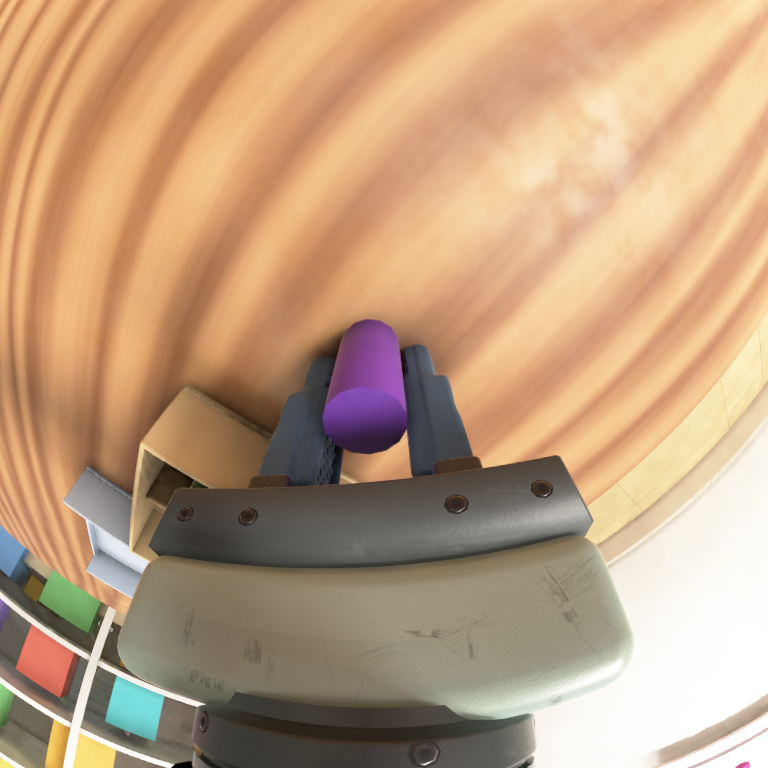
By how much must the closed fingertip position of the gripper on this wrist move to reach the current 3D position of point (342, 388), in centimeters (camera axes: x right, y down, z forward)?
(-0.7, 0.5, -6.0)

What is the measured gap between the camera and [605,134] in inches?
3.53

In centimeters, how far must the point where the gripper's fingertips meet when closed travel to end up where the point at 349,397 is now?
6.1

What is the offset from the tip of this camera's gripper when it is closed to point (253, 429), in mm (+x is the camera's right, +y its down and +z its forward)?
(-65, 28, 11)

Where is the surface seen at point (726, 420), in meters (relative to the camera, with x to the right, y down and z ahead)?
(2.319, 0.247, 1.331)

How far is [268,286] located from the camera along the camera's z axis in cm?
12.9

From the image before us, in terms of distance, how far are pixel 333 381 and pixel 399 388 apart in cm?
2.1

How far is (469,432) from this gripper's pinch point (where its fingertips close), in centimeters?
6.2

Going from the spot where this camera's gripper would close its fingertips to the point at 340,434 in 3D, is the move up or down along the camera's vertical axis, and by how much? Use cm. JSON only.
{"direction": "down", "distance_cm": 1.9}

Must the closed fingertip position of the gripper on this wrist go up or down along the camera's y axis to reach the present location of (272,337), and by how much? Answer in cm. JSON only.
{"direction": "up", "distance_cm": 1.8}

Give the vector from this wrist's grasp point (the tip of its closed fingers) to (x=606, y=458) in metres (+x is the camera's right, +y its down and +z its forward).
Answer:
(0.162, 0.056, 0.036)

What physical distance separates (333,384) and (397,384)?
0.066 feet

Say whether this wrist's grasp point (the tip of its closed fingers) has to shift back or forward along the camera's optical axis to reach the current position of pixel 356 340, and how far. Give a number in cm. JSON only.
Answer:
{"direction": "back", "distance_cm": 3.2}

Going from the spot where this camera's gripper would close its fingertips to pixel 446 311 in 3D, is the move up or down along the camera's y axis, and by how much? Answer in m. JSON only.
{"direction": "up", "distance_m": 0.028}

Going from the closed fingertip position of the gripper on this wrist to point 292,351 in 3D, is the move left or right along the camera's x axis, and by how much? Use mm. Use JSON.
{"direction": "left", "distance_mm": 37}

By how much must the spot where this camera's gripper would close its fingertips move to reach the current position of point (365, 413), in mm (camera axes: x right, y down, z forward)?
(0, 12, -57)

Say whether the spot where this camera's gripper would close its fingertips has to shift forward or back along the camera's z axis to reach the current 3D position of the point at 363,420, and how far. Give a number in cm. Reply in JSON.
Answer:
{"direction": "back", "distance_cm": 5.6}

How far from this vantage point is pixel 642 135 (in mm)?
86

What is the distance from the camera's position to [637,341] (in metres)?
0.143

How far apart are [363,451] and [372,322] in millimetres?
57
